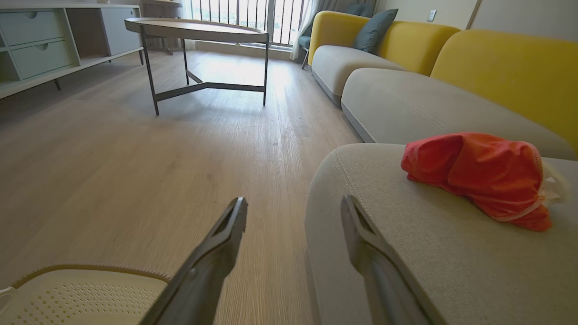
1. In this picture, how far from the camera is the spot at pixel x=151, y=187?
85.1 cm
2. In this picture, how far from the camera is the spot at pixel x=328, y=158?
50.1 cm
3. In this picture, how far from the camera is the spot at pixel x=138, y=223?
70.4 cm
4. In this picture, how far from the camera is the spot at pixel x=546, y=8?
119.5 cm
5. In this picture, how far from the camera is the spot at pixel x=58, y=254?
59.4 cm
6. In this picture, how far from the camera is the spot at pixel x=441, y=241?
25.8 cm
7. If you measured straight from the spot at pixel x=546, y=8 to the spot at pixel x=58, y=254 with a ruler, what would you get?
235.6 cm
8. What's the straight distance from the spot at pixel x=441, y=241 over to the spot at pixel x=328, y=158?
27.5 cm
